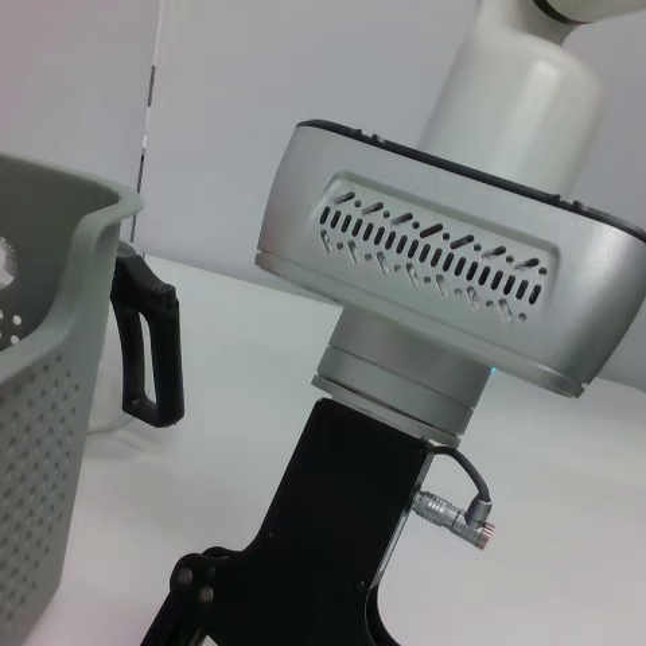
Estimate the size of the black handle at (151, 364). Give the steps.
Physical span ≈ 11.1 cm
Opposite edges: (139, 256), (158, 427)
Apparent span = √((158 - 139)² + (427 - 256)²) = 172 px
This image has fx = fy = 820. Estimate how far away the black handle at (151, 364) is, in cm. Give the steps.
Distance from the camera = focal length · physical span / apparent span = 820 · 11.1 / 172 = 52.9 cm
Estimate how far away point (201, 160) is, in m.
0.913
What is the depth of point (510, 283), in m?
0.237
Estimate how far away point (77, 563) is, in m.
0.420
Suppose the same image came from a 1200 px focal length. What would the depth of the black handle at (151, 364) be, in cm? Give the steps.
Distance from the camera = focal length · physical span / apparent span = 1200 · 11.1 / 172 = 77.4 cm
